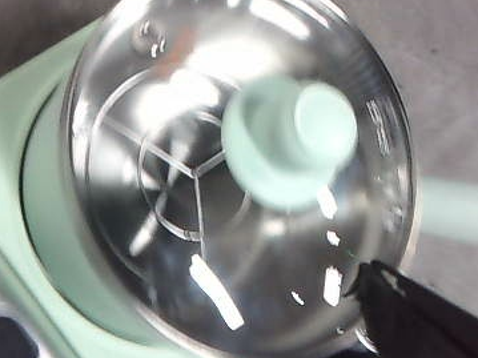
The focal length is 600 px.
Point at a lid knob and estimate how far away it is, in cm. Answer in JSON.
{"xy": [292, 141], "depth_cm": 20.3}
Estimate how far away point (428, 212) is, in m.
0.305
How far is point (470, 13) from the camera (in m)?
0.527
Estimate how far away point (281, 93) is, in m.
0.210
